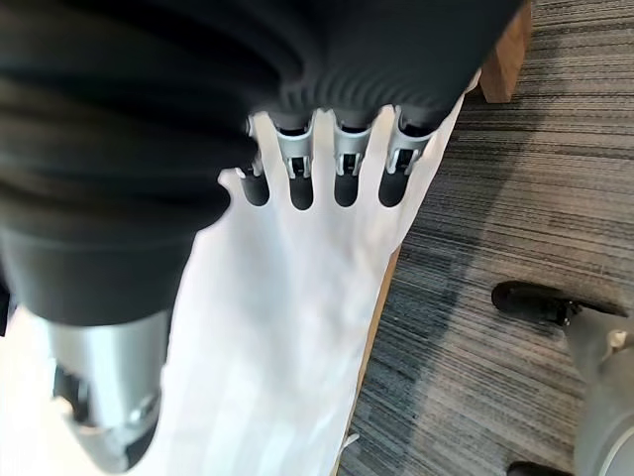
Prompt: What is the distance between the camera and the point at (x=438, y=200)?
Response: About 0.683 m.

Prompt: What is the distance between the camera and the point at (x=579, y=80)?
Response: About 0.567 m.

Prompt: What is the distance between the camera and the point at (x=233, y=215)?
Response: About 0.213 m.

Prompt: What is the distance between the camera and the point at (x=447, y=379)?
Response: About 0.649 m.

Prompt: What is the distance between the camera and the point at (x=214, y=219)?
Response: About 0.074 m.

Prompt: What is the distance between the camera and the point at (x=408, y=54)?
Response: About 0.067 m.

